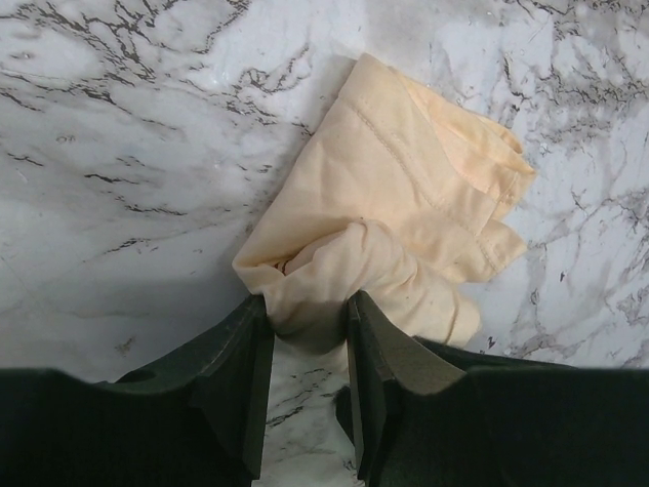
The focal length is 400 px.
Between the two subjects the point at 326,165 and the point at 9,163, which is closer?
the point at 9,163

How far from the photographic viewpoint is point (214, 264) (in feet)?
0.463

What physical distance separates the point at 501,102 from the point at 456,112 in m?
0.045

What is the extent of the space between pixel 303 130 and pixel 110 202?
0.223 ft

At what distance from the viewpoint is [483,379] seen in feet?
0.113

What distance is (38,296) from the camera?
0.115 meters

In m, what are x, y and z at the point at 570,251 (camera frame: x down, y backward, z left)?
(0.006, -0.280, -0.174)

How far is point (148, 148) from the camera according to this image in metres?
0.120

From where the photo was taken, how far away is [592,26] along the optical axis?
219 mm

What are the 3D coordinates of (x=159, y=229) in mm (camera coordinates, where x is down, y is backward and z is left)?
(-5, -128, 52)

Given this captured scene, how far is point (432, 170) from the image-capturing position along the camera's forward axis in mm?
163

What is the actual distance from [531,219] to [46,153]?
0.240 m

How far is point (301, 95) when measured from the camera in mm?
141

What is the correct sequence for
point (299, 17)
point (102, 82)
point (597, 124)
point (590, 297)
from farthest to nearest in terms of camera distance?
point (590, 297), point (597, 124), point (299, 17), point (102, 82)

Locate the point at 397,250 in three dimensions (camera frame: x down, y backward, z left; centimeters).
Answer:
(0.3, -14.4, -2.6)

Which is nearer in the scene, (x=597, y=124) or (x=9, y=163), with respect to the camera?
(x=9, y=163)

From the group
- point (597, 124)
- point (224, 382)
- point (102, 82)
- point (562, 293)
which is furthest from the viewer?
point (562, 293)

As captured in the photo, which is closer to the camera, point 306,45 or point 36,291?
point 36,291

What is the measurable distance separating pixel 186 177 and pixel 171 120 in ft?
0.058

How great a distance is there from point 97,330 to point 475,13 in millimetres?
192

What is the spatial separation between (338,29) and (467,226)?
9.7 cm

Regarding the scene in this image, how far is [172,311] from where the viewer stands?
13.8 cm

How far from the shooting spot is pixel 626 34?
23.9cm
